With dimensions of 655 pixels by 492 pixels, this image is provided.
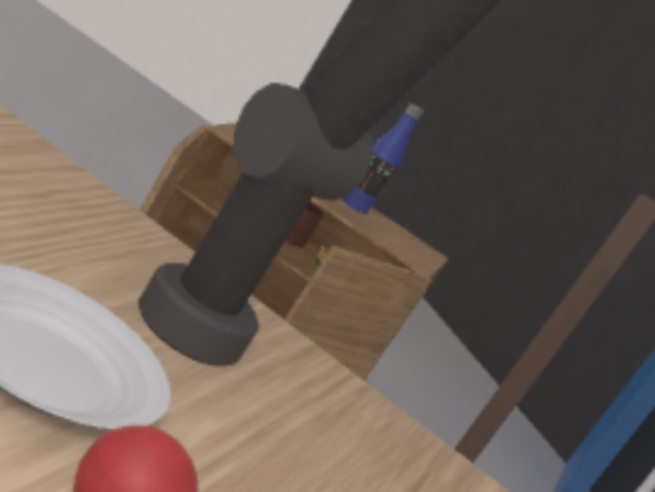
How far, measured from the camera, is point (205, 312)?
768 millimetres

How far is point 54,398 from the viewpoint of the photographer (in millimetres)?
622

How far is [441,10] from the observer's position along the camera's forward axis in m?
0.683

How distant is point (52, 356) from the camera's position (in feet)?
2.165
